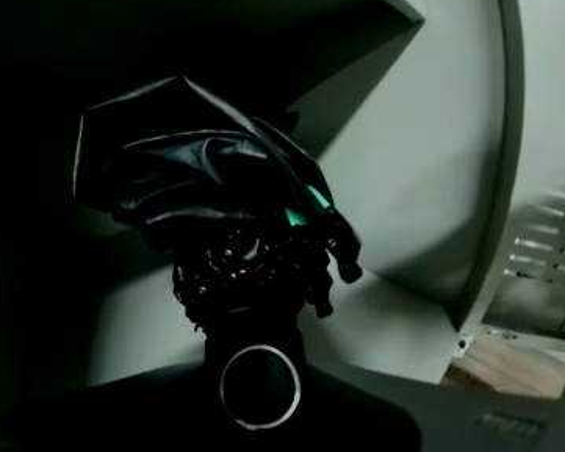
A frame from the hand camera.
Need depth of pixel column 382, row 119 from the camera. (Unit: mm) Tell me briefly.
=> Depth: 163 millimeters.
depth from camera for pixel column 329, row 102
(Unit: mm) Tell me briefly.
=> Roughly 185 millimeters.
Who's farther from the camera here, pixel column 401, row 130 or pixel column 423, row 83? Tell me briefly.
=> Farther: pixel column 401, row 130
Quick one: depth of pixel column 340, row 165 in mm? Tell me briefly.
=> Somewhere near 209 millimeters.
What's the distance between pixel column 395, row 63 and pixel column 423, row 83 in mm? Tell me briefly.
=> That's roughly 23 millimeters.
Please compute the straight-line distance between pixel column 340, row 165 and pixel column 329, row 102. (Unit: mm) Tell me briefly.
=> Looks like 55 millimeters.
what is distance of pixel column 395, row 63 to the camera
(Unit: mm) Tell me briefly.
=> It's roughly 136 millimeters from the lens.
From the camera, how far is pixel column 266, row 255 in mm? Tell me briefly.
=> It's roughly 98 millimeters from the lens.
